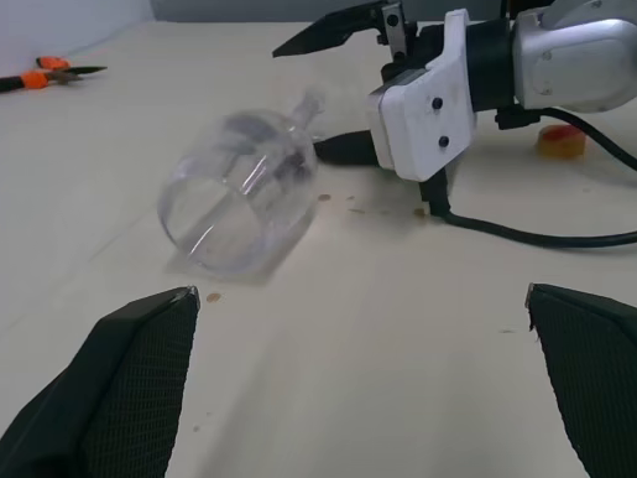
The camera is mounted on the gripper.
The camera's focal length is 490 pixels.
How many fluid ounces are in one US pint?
16 fluid ounces
Which is closer to where the photo was taken from, point column 53, row 321 or point column 447, row 426?
Of point column 53, row 321 and point column 447, row 426, the one in front from the camera's view is point column 447, row 426.
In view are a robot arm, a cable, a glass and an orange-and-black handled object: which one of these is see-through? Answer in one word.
Glass
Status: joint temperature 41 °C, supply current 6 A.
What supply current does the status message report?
The supply current is 6 A.
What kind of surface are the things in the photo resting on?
They are resting on a flat, pale surface.
ok so point column 499, row 102 and point column 536, row 315, which one is further away from the camera in this shot
Out of point column 499, row 102 and point column 536, row 315, the one further from the camera is point column 499, row 102.
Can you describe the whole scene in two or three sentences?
A clear, empty glass lies on its side on a pale surface, with a white and black robot gripper just beyond it. A black cable runs off to the right near a small yellow-and-red object, and an orange-and-black item sits at the far left. Two dark gripper fingers show at the lower edges of the photo.
What's the z-distance of the small yellow-and-red cap seen at column 563, row 141 from the camera (inches)? Round it.
From the look of it, the small yellow-and-red cap seen at column 563, row 141 is 13in from the camera.
what is the distance from camera to point column 149, row 21 minus the distance to point column 416, row 173
Measure in inches. Round it.
The range offset of point column 149, row 21 beyond point column 416, row 173 is 24in.
